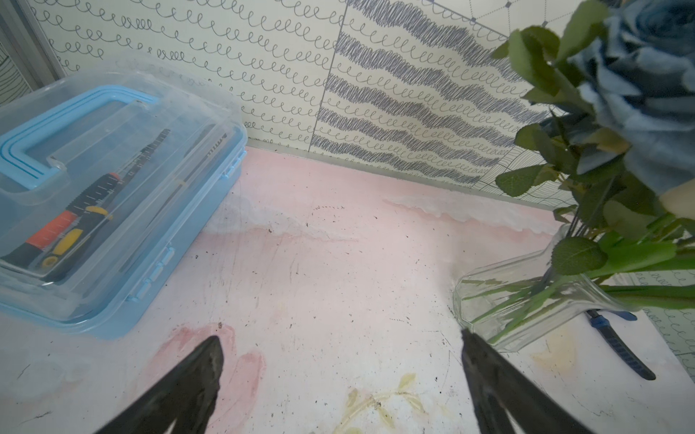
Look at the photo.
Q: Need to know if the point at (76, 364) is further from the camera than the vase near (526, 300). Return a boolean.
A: false
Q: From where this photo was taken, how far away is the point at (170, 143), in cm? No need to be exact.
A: 28 cm
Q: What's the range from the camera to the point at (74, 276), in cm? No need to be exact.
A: 18 cm
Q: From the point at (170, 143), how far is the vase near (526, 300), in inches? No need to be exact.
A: 18 in
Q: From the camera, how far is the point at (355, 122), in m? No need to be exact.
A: 0.45 m
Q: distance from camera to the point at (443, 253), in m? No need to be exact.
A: 0.44 m
